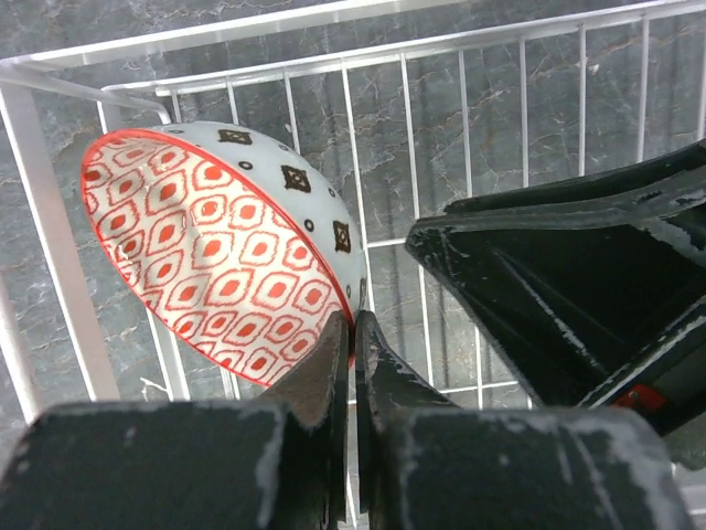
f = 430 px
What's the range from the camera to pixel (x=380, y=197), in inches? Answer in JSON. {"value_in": 9.8}
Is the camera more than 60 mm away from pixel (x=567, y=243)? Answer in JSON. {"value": true}
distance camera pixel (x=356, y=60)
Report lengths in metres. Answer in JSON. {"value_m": 0.224}
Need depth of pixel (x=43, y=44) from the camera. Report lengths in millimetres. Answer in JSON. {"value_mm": 228}
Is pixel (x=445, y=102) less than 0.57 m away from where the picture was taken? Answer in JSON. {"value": true}
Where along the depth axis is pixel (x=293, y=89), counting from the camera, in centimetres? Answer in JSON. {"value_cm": 23.3}
